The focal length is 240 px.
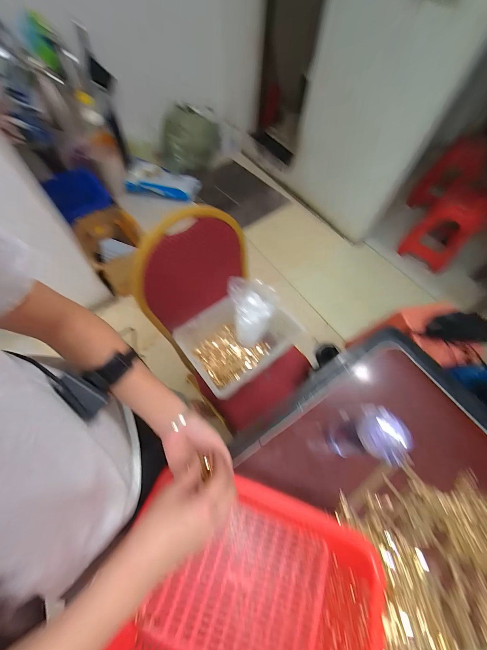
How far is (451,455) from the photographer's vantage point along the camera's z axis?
0.556 m

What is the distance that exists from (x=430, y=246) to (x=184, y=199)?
1.947 meters

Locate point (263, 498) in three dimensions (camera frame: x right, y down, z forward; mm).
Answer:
(33, 297, 406)

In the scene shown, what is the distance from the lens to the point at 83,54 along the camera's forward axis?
66.56 inches

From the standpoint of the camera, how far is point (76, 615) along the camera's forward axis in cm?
21.9

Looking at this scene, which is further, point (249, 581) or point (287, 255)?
point (287, 255)

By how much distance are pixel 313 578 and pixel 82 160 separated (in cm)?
268.2

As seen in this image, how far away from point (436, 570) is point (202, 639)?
0.451 m

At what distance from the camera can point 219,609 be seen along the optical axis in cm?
42.0

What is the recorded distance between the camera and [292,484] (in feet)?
1.688

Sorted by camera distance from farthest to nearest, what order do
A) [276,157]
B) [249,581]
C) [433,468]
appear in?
[276,157]
[433,468]
[249,581]

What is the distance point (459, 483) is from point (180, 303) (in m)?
0.836

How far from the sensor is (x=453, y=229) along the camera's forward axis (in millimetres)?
1650

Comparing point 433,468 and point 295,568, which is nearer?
point 295,568

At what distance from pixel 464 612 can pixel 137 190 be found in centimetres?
265.0

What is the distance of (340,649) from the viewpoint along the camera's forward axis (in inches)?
14.92

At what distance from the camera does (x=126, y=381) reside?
0.350 meters

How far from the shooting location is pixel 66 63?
133.9 cm

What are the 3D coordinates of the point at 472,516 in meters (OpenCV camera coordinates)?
(0.484, 0.404, 0.503)

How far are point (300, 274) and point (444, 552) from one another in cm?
188.8

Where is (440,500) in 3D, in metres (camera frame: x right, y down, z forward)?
(0.423, 0.377, 0.510)

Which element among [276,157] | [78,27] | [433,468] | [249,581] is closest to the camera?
[249,581]

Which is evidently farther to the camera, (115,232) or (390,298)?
(390,298)
